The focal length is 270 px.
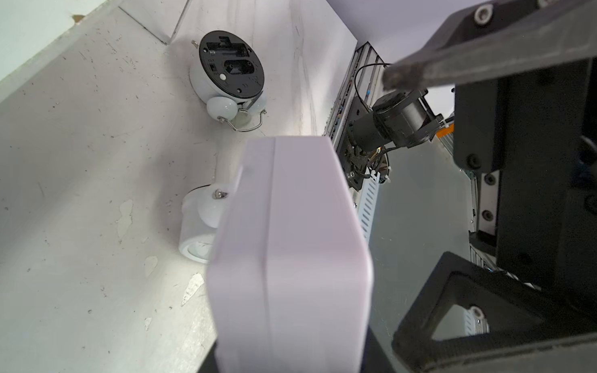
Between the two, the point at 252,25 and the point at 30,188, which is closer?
the point at 30,188

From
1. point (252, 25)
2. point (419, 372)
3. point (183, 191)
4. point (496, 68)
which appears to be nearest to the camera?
point (496, 68)

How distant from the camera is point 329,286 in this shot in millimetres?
50

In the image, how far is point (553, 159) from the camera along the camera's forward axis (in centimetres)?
11.1

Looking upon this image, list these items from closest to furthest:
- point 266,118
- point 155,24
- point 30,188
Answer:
point 30,188 < point 155,24 < point 266,118

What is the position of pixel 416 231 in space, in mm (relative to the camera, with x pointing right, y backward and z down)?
(253, -589, 90)

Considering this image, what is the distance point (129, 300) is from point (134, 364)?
0.05 meters

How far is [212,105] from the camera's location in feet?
1.05

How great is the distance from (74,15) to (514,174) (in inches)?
8.40

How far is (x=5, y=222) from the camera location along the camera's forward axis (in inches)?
8.21

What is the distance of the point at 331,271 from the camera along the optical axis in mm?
49

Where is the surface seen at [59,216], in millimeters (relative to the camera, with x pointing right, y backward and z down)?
(-198, -229, 22)

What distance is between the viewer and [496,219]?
0.14 meters

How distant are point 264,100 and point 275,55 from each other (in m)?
0.13

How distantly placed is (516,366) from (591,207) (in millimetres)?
62

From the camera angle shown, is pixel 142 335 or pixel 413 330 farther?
pixel 142 335

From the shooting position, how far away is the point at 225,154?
344mm

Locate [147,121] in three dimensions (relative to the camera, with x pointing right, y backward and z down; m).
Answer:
(-0.163, -0.293, -0.066)

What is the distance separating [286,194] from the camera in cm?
6.7

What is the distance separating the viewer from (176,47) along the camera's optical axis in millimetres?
337

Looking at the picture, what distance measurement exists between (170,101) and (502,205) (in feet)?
1.06

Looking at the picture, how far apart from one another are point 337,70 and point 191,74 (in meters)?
0.34

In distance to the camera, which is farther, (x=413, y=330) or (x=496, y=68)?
(x=413, y=330)
